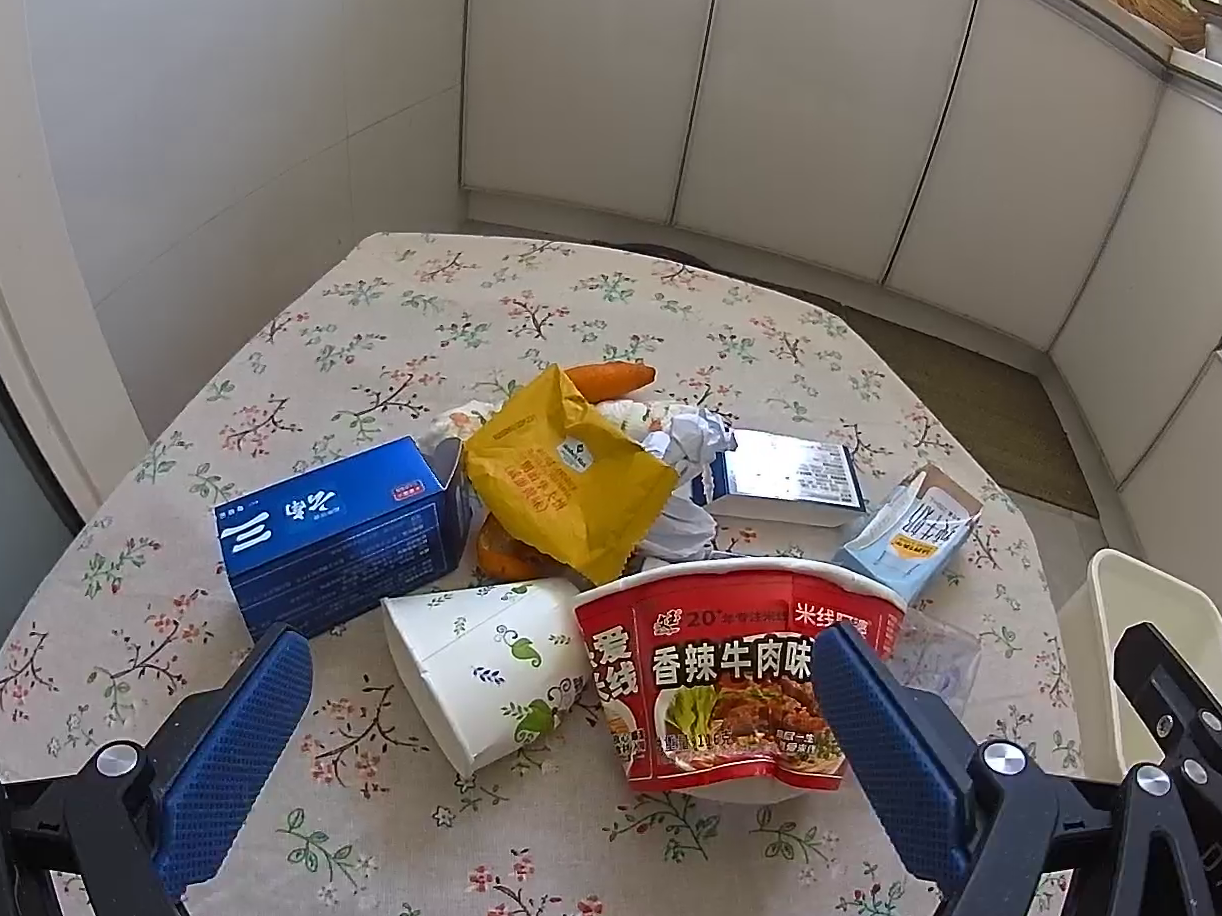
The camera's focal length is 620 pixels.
Question: If someone slid the crumpled white paper @ (689,447) over to the red noodle bowl @ (730,677), would it travel up or down in the frame?
Answer: Down.

Question: Is the yellow wrapper narrow enough to go between the gripper's fingers at their full opening of 9.5 cm? Yes or no?
Answer: Yes.

Question: Toward the tipped white paper cup: does the carrot go closer to the camera or farther from the camera?
Answer: Closer.

Question: Does sliding the flat dark-edged box @ (781,477) across to the red noodle bowl @ (730,677) bring it closer to the camera or take it farther from the camera?
Answer: Closer.

Question: left or right: which way does the tipped white paper cup go to reach the flat dark-edged box @ (781,477)?
Answer: Right.

Question: Going by the photo, to move the tipped white paper cup to where the red noodle bowl @ (730,677) is, would you go right or left?
Answer: Right.

